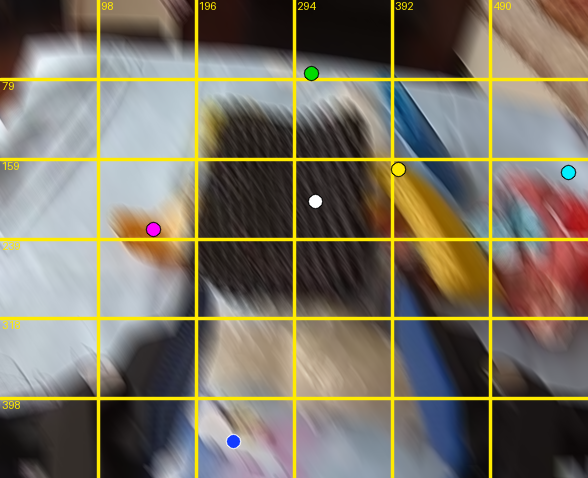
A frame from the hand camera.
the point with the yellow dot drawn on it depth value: 220 mm.
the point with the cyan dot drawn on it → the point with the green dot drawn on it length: 250 mm.
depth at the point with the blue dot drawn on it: 186 mm.
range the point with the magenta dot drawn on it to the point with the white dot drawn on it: 98 mm.
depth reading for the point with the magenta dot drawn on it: 247 mm.
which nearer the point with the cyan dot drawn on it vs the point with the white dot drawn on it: The point with the white dot drawn on it.
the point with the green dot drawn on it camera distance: 387 mm.
